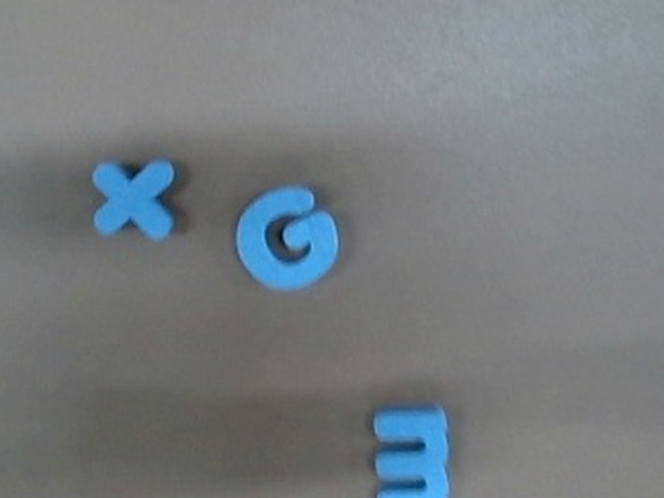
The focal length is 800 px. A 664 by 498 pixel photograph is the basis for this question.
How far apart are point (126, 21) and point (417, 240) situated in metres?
0.115

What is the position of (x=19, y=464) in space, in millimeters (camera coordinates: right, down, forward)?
(-110, 76, 274)

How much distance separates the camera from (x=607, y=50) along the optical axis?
24.4 cm

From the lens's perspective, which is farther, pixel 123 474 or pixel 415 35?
pixel 123 474

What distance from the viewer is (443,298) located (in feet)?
0.849

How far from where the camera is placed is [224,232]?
259mm

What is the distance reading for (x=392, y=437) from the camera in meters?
0.264

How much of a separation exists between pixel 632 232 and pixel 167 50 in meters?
0.158

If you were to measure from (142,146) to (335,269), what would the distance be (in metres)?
0.074

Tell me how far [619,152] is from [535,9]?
51 millimetres

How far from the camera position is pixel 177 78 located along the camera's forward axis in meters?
0.251

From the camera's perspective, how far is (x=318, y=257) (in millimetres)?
253

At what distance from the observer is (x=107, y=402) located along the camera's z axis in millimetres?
269

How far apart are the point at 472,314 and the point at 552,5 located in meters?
0.099

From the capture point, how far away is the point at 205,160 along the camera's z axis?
25.5 centimetres

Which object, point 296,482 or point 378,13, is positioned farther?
point 296,482

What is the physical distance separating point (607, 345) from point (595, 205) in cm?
4.6

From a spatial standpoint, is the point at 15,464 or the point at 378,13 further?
the point at 15,464

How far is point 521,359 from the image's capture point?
0.855ft

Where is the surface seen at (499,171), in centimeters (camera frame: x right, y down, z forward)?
(5.3, -2.4, 25.1)

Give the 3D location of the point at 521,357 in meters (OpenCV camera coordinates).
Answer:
(0.062, 0.036, 0.260)
